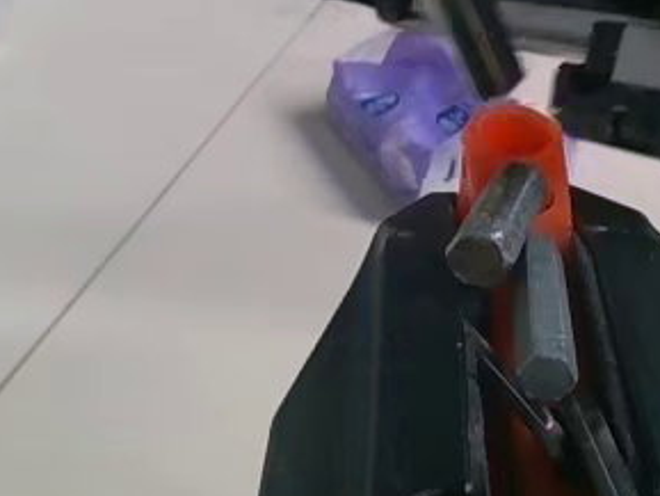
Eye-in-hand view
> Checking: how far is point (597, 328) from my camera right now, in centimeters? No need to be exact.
7 centimeters
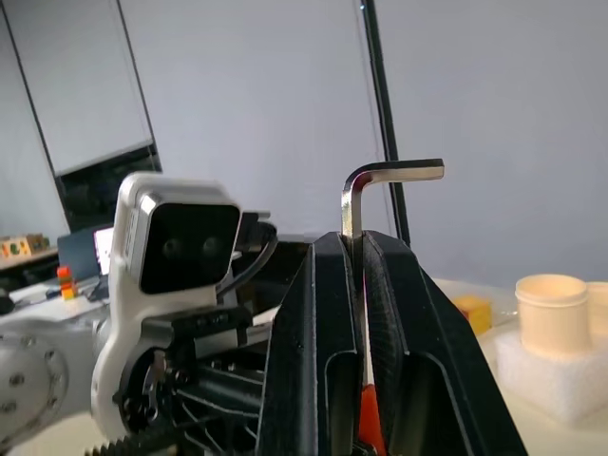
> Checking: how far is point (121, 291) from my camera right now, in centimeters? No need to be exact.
14 centimeters
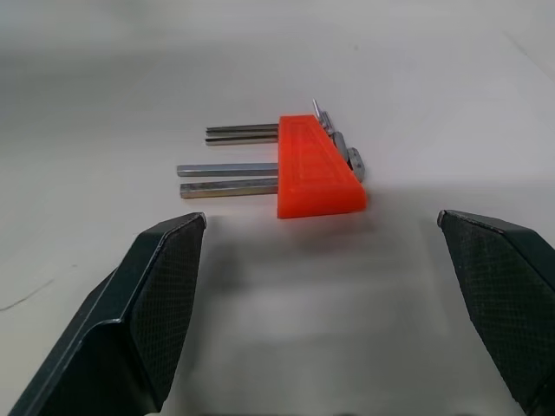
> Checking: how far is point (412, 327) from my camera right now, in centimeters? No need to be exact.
9 centimeters
